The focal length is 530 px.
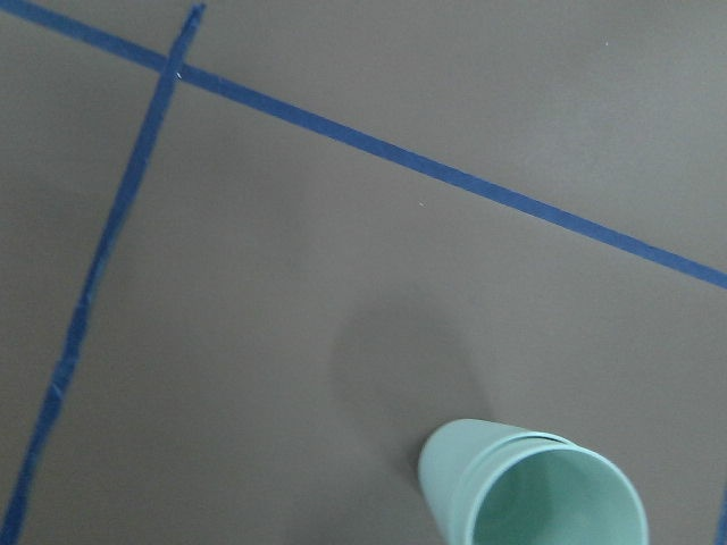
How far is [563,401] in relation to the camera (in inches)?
12.51

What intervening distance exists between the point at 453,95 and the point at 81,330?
247 mm

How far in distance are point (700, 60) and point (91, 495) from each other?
17.75 inches

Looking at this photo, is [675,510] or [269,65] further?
[675,510]

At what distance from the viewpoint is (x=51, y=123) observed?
0.28m

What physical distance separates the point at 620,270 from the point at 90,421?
1.039 feet

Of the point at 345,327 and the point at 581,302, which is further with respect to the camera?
the point at 581,302

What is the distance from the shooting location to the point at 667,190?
13.34 inches

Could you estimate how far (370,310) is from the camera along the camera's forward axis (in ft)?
0.99

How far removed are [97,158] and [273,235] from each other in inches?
3.98

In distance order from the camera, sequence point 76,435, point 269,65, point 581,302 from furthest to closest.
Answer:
1. point 581,302
2. point 269,65
3. point 76,435

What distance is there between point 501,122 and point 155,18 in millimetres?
207

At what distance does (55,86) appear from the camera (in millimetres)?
280

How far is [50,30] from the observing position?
0.28 metres

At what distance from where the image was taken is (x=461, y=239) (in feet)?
1.03

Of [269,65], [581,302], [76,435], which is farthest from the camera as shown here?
[581,302]

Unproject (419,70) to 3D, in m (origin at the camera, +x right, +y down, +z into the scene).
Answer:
(0.033, -0.122, 0.315)

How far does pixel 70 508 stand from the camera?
0.27m

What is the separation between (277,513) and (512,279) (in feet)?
0.62

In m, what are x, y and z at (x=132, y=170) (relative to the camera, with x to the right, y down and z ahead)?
(-0.125, -0.056, 0.284)

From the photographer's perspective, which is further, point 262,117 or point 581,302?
point 581,302

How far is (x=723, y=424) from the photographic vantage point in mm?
335

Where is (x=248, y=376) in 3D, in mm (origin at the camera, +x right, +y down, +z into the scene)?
(-63, 55, 287)
